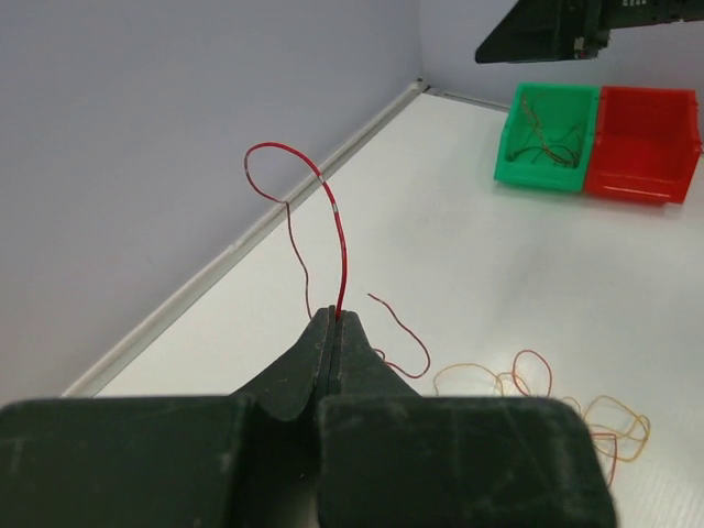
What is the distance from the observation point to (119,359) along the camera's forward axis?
0.588m

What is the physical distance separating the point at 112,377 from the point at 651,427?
2.070 ft

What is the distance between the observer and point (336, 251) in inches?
24.99

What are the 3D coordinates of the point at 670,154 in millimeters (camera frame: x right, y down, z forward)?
(458, -168, 618)

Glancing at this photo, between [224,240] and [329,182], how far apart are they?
0.661 feet

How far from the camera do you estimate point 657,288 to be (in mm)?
509

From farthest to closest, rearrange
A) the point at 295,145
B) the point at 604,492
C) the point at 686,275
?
1. the point at 295,145
2. the point at 686,275
3. the point at 604,492

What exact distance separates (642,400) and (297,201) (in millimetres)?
544

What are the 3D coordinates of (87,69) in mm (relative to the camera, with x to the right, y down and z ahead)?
(-273, -204, 434)

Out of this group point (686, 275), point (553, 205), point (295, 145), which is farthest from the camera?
point (295, 145)

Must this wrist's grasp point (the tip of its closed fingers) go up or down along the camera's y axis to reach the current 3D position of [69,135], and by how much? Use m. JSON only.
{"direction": "up", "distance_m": 0.157}

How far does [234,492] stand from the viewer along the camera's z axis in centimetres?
3.7

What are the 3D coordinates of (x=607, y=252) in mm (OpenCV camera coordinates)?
(326, -23, 552)

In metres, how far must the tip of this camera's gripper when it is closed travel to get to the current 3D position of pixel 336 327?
0.027

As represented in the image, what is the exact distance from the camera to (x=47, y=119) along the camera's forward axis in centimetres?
42.6

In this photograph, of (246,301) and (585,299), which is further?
(246,301)

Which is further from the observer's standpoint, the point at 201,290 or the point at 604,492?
the point at 201,290

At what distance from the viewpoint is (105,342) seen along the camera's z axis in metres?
0.585

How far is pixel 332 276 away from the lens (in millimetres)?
606

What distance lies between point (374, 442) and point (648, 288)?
0.593 m

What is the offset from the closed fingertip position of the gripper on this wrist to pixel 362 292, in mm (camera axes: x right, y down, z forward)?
(16, 13, 430)

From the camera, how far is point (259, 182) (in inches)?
26.81

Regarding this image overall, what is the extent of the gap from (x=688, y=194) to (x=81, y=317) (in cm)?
82.9

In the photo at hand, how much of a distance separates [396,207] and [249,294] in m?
0.259

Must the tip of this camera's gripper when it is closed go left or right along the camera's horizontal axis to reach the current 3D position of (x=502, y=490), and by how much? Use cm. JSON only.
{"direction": "right", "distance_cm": 1.6}

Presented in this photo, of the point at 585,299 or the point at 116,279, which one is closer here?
the point at 585,299

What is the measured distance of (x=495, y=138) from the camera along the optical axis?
738 mm
